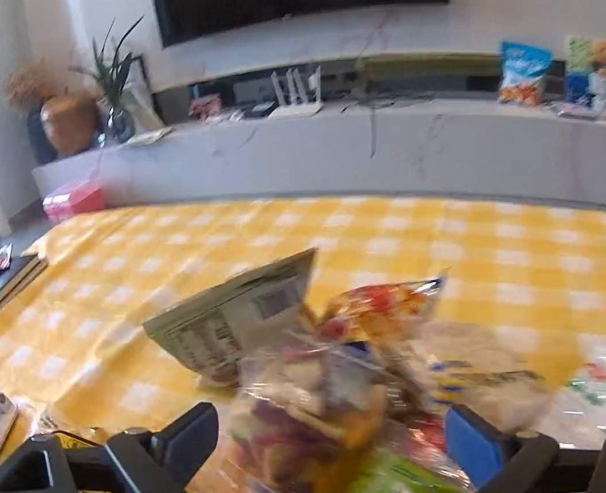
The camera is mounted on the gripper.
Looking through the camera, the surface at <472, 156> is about 1.37 metres away.
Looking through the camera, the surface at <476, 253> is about 0.37 metres away.
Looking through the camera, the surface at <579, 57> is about 1.22 metres away.
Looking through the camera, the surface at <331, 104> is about 1.62 metres away.
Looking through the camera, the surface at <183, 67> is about 1.85 metres away.
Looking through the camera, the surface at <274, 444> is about 0.17 metres away.
